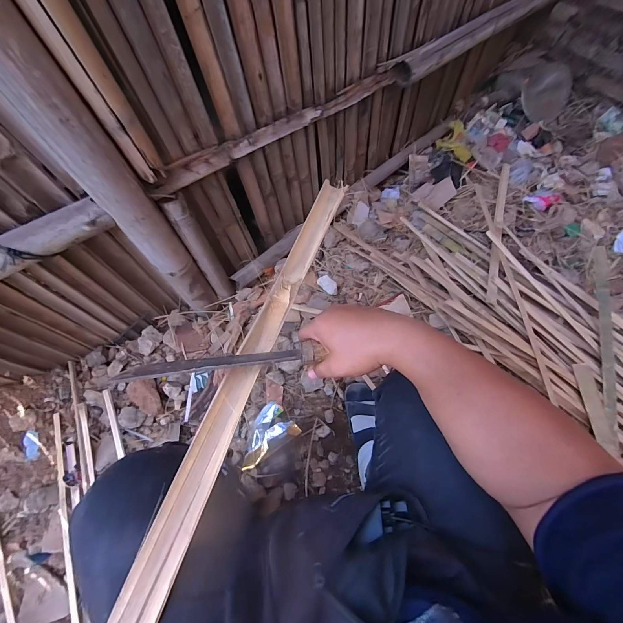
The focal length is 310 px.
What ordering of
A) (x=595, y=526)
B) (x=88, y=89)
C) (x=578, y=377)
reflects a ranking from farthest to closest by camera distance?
(x=578, y=377) > (x=88, y=89) > (x=595, y=526)

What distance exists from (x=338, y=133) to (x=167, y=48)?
43.7 cm

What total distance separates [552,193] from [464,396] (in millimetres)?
969

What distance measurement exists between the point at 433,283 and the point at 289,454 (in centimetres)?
57.3

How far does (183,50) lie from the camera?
0.47m

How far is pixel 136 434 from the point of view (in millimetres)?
707

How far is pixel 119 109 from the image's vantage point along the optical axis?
431 mm

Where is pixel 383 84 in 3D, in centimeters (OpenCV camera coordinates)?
(17.8, -56.3, 77.2)

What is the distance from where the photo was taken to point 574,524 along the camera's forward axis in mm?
243

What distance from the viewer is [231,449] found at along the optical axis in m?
0.73

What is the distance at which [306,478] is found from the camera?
704 mm

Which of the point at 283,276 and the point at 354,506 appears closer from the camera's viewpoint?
the point at 354,506

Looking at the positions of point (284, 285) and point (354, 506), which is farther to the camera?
point (284, 285)

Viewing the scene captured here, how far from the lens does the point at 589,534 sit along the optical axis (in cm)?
23.3

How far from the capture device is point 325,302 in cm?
80.4

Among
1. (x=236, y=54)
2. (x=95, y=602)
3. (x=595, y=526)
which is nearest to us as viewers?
(x=595, y=526)

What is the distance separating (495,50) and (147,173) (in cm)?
124.8

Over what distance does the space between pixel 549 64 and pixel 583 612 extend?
1.48 metres

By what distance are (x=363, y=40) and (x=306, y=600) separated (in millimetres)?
930

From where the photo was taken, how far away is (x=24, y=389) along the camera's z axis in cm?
69.2

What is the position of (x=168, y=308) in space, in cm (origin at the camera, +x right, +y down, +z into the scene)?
(-37.6, -0.7, 81.7)

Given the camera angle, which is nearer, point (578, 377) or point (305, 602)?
point (305, 602)

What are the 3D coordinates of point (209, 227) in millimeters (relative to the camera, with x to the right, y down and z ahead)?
(-234, -193, 717)
